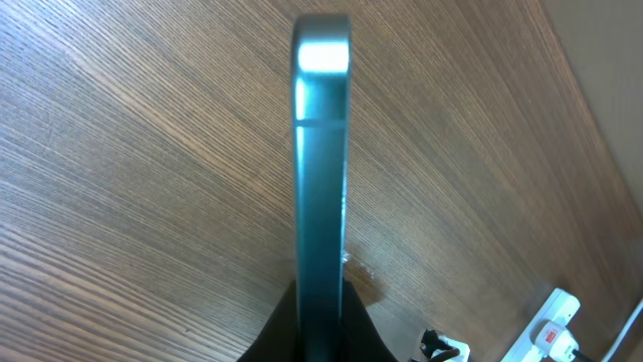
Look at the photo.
[request] whats closer to the camera the spot at (328, 192) or the spot at (170, 326)
[reply] the spot at (328, 192)
[request] camera to the spot at (279, 37) distance pls
Use mm.
[reply] 283 millimeters
[request] distance camera the spot at (278, 100)
Use mm.
[reply] 295 millimeters
[request] What depth would a depth sensor at the camera report for the spot at (210, 121) (mm)?
[reply] 276 millimeters
[request] i need the depth for the spot at (217, 137)
Use mm.
[reply] 282 millimeters
[request] Please give distance of the spot at (279, 37) from the spot at (278, 100). Use mm.
[reply] 53 millimeters
[request] Less than 270 millimeters between the lens and the spot at (566, 189)? True or false?
[reply] false
